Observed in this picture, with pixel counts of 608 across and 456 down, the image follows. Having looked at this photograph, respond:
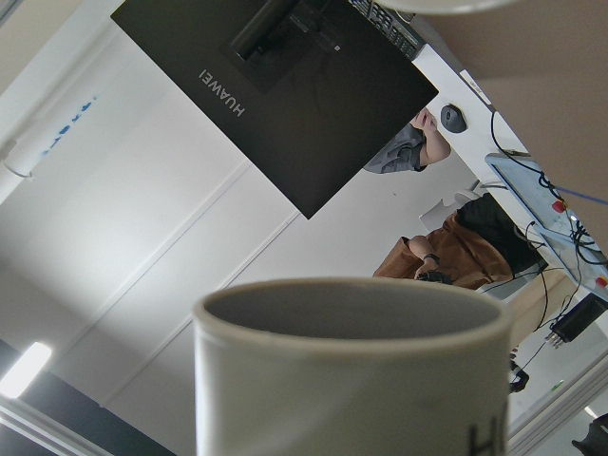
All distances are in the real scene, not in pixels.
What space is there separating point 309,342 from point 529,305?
1.75 m

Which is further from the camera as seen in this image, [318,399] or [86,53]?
[86,53]

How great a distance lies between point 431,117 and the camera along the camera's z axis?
1362mm

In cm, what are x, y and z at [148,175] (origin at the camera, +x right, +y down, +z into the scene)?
(-97.6, -32.0, 273.9)

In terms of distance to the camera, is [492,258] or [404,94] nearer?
[404,94]

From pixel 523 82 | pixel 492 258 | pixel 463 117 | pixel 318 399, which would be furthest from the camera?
pixel 492 258

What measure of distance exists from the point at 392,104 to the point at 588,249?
0.73 metres

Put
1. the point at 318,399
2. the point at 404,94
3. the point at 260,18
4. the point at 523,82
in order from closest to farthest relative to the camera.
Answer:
the point at 318,399 < the point at 523,82 < the point at 260,18 < the point at 404,94

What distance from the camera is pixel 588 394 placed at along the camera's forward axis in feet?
2.94

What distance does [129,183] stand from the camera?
2.74 metres

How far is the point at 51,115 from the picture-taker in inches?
88.13

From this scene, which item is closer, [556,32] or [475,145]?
[556,32]

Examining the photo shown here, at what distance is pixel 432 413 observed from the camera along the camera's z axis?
0.297ft

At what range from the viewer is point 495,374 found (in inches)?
3.99

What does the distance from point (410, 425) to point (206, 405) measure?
0.05 m

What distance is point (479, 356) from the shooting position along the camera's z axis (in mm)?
97

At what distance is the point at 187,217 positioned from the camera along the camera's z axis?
281.0cm

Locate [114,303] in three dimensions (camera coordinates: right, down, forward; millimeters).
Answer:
(-1269, 513, 2924)

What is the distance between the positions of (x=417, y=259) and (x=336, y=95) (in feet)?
4.50

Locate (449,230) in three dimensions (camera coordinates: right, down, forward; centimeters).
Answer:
(65.5, 1.7, 198.9)

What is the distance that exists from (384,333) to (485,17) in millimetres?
515

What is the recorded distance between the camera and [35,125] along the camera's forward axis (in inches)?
88.29

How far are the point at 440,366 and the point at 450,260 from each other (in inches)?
77.35
